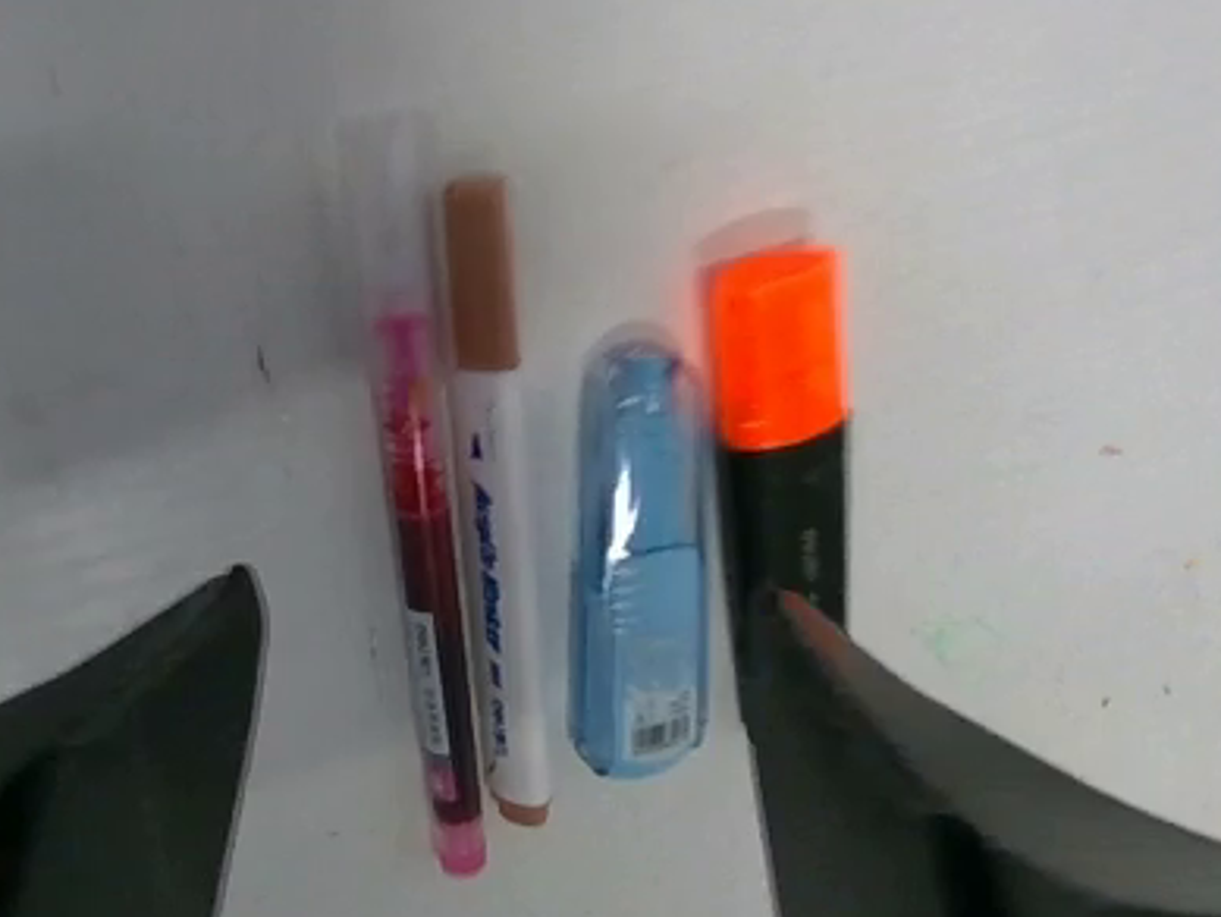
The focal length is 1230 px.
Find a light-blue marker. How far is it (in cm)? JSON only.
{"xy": [641, 560], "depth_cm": 22.7}
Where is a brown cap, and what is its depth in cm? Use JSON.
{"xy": [481, 277], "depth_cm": 20.0}
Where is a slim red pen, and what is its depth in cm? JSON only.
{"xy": [419, 617], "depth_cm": 21.7}
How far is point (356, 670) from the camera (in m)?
0.220
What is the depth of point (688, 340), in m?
0.231
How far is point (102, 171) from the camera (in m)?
0.175
